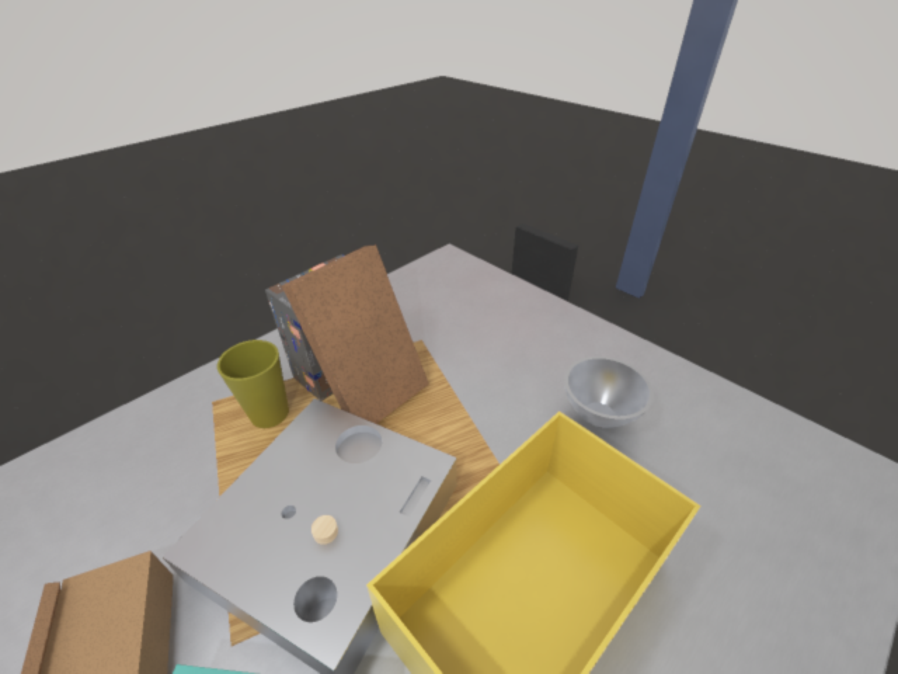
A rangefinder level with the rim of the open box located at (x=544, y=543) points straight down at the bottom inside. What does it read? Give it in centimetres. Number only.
9.9
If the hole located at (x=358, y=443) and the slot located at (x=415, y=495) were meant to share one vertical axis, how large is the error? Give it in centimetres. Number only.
9.0
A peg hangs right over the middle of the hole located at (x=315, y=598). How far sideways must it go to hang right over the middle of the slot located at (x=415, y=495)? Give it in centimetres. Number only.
12.1
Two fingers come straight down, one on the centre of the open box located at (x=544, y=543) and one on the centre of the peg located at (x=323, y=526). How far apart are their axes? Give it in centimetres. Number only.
19.2
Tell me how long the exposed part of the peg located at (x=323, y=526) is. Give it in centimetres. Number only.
1.1
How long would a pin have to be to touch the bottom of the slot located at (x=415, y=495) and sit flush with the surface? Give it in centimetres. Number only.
0.6
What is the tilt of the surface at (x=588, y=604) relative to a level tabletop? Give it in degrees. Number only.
0
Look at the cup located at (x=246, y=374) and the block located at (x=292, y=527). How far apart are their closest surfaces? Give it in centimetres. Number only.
4.5
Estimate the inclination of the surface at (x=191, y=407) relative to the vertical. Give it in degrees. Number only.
90
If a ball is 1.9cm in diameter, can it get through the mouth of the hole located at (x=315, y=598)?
yes
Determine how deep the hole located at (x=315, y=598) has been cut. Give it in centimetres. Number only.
4.8
